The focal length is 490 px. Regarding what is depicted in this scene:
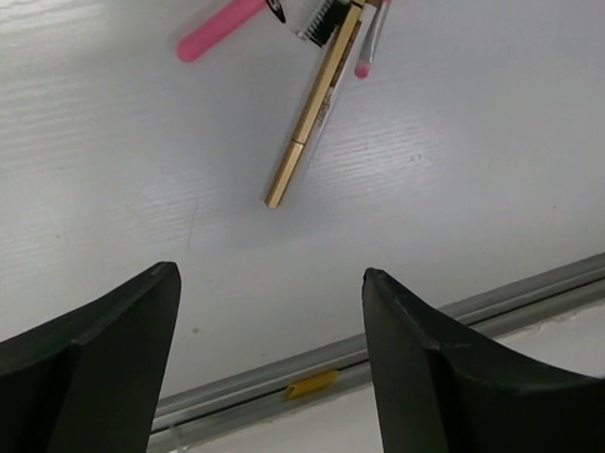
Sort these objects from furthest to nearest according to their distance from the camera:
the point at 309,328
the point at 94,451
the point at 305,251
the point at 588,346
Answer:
1. the point at 588,346
2. the point at 309,328
3. the point at 305,251
4. the point at 94,451

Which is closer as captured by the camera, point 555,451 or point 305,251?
point 555,451

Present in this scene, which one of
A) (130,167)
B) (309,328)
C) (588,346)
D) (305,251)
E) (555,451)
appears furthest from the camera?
(588,346)

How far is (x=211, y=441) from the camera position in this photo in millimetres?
333

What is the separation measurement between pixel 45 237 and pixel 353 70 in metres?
0.181

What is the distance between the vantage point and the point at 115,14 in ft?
0.697

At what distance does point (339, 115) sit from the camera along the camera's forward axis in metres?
0.267

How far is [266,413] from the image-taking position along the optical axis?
34.4 cm

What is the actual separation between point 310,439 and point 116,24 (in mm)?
304

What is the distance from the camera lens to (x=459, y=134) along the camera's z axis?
297 mm

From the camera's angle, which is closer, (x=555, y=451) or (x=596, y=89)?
(x=555, y=451)

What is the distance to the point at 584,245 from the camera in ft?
1.231

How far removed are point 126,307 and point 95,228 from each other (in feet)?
0.531

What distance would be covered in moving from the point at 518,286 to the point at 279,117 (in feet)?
0.761

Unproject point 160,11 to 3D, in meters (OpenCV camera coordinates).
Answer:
(-0.064, -0.097, 0.217)

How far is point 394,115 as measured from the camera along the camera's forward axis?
278 millimetres

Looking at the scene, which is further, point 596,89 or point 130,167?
point 596,89

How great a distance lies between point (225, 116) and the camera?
248 millimetres

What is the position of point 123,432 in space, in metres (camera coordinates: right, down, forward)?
(-0.038, 0.044, 0.103)

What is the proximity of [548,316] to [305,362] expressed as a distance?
0.197 metres

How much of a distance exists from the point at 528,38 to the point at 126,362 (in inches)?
11.05

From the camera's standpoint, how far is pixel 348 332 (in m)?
0.338

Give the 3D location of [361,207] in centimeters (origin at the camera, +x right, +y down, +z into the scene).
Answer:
(3.6, -1.1, 29.8)
